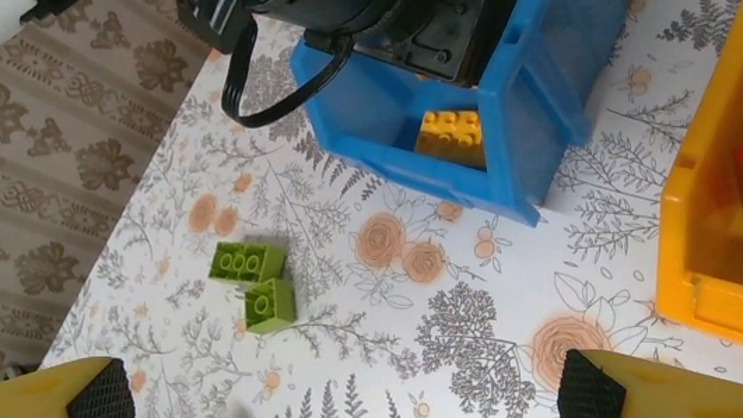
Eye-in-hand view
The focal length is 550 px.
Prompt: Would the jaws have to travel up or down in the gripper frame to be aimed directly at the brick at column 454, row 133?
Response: Down

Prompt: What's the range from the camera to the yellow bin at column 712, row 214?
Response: Around 234 mm

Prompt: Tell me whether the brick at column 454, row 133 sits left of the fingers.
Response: No

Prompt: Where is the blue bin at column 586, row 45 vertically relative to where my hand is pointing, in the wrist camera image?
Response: Up 7 mm

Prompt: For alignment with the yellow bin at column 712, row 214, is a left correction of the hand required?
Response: No

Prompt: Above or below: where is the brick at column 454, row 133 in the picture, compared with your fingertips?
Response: Above

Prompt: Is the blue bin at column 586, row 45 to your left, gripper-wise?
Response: No

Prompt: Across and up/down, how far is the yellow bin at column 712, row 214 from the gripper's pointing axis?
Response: Right 162 mm, down 44 mm

